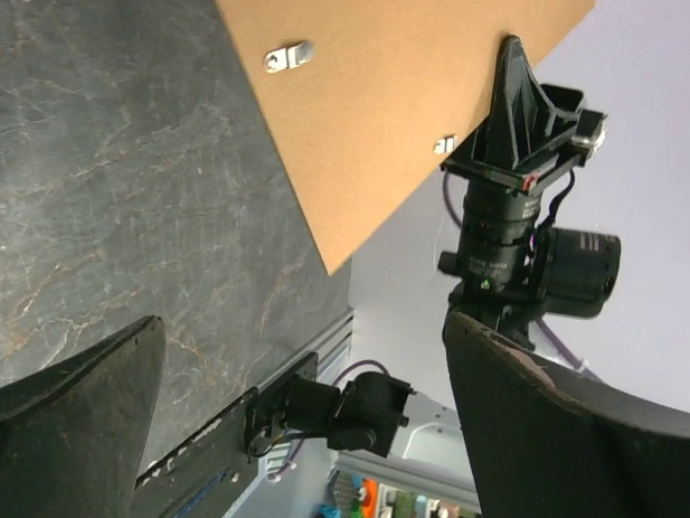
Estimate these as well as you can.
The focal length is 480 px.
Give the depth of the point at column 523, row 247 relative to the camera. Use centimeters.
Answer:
40.1 cm
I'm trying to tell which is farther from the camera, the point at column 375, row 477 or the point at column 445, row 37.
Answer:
the point at column 375, row 477
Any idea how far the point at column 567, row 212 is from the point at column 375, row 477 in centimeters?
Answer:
56.9 cm
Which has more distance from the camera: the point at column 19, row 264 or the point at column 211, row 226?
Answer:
the point at column 211, row 226
